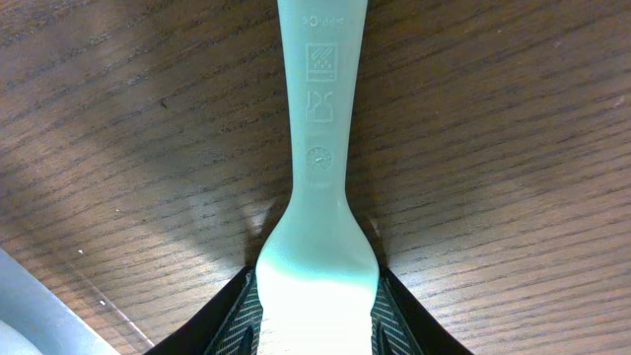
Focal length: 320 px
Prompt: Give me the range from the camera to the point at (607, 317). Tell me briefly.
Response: From where the picture was taken, the point at (607, 317) is about 102 millimeters away.

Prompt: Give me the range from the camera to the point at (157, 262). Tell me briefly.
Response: From where the picture was taken, the point at (157, 262) is about 95 millimeters away.

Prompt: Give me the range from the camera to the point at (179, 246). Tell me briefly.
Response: From where the picture was taken, the point at (179, 246) is about 92 millimeters away.

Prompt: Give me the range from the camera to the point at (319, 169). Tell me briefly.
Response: From where the picture was taken, the point at (319, 169) is about 76 millimeters away.

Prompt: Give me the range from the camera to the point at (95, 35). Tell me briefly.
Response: From where the picture was taken, the point at (95, 35) is about 65 millimeters away.

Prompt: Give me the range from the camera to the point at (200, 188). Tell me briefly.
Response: From where the picture was taken, the point at (200, 188) is about 82 millimeters away.

